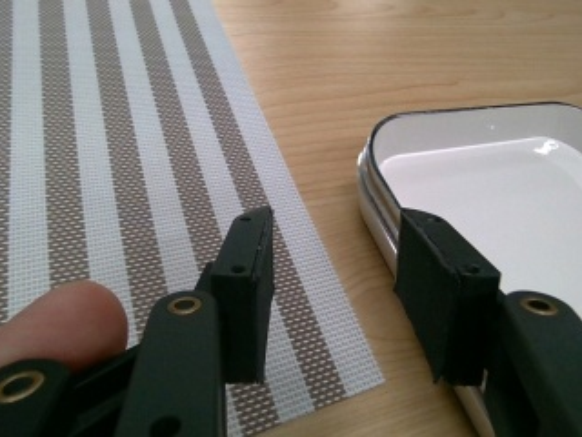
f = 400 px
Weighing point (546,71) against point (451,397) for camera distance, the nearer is point (451,397).
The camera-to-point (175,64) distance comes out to 20.2 cm.
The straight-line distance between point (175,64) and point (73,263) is 11.8 cm.
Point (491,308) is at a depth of 7.3 cm.
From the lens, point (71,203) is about 14.3 cm away.
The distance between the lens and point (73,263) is 13.0 cm.
